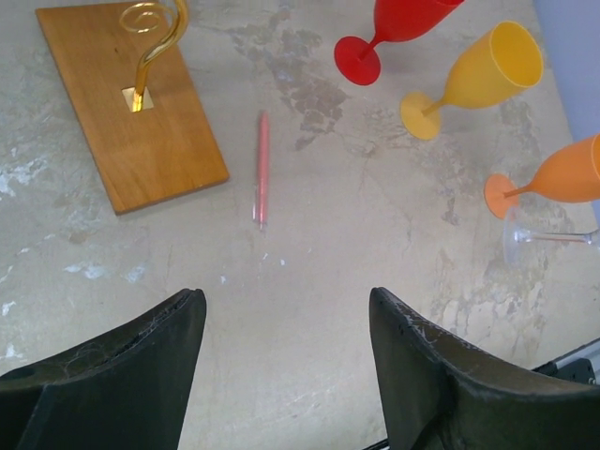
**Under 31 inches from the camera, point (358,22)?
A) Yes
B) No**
A

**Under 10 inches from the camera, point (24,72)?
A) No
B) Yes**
A

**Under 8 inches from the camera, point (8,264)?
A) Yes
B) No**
B

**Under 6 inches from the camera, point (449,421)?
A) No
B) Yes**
B

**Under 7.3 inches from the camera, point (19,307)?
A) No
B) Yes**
A

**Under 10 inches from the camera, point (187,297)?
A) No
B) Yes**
B

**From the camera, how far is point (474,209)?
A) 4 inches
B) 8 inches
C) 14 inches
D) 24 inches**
D

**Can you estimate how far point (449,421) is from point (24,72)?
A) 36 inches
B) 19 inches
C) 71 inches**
B

